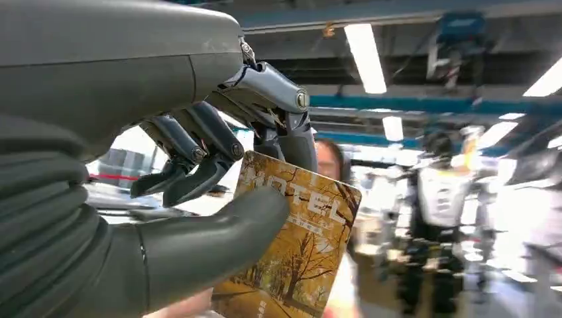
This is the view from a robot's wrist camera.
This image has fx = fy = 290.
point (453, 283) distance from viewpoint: 1.5 m.
